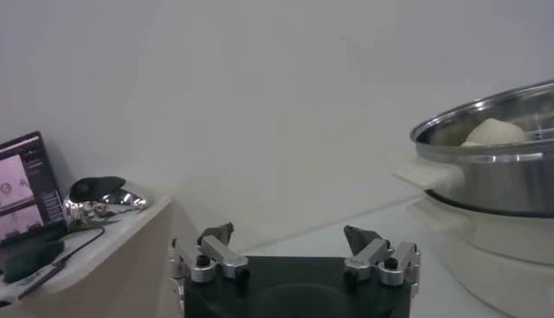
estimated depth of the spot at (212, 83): 668 millimetres
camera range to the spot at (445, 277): 441 millimetres
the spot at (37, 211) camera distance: 707 millimetres
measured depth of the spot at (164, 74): 667 millimetres
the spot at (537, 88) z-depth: 430 millimetres
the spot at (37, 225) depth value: 710 millimetres
